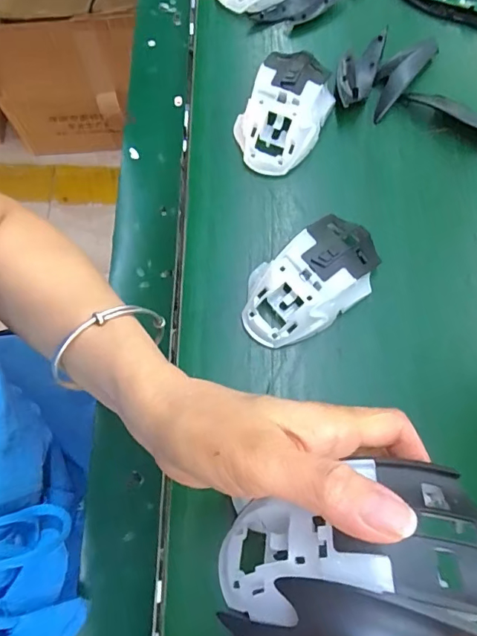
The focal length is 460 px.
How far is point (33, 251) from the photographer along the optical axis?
0.278 metres

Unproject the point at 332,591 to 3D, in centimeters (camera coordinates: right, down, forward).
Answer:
(3.4, 9.9, 16.6)

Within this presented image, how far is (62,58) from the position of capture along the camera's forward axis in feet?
2.886

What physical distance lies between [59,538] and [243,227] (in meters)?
0.247

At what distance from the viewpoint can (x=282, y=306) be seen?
33.5cm

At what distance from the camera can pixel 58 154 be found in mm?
1169

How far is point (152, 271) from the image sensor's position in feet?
1.147

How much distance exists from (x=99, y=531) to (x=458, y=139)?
420 mm

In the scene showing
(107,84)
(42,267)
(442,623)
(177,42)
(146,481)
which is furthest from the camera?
(107,84)

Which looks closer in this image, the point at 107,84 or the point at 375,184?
the point at 375,184

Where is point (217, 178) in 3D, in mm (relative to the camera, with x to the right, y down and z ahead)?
(-17, -115, 372)

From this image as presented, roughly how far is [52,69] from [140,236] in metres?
0.752

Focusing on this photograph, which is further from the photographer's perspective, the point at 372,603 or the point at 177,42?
the point at 177,42

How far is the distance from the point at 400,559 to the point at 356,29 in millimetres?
455

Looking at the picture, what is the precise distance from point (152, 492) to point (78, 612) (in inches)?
2.97

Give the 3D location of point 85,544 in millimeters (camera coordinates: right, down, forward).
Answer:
(-100, 149, 305)

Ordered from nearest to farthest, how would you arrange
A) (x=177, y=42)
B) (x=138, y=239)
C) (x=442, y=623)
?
(x=442, y=623)
(x=138, y=239)
(x=177, y=42)

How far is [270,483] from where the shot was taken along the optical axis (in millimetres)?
168

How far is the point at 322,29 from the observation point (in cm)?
42.3

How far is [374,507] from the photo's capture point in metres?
0.152

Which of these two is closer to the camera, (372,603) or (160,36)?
(372,603)

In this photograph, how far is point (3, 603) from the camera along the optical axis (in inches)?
9.42

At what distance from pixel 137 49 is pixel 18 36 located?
598mm
